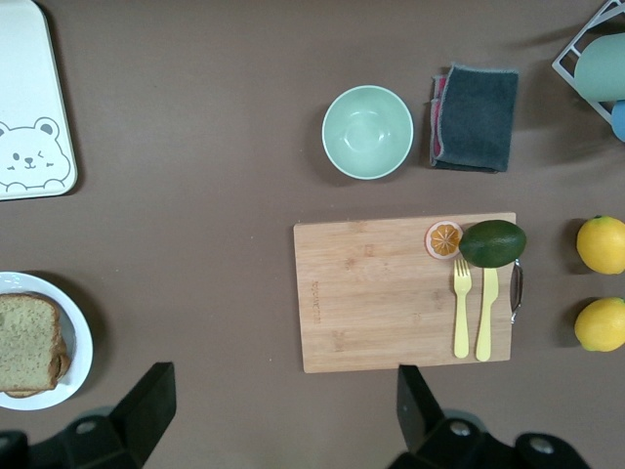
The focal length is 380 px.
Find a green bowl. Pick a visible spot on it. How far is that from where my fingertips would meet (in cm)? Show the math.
Where the fingertips would meet: at (290, 373), depth ≈ 16.4 cm
Green bowl: at (367, 131), depth ≈ 53.2 cm
Ahead = object depth − fingertip depth = 53.2 − 16.4 = 36.8 cm
Right of the fingertips ≈ 8.5 cm
Down from the fingertips ≈ -20.7 cm
Total distance = √(ahead² + right² + down²) = √(36.8² + 8.5² + (-20.7)²) = 43.1 cm
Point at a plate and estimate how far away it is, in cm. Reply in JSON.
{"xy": [14, 282], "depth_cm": 55.5}
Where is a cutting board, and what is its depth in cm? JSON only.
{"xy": [378, 298], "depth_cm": 57.7}
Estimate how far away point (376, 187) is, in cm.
56.1
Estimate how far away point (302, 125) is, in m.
0.55
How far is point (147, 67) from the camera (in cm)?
53.2
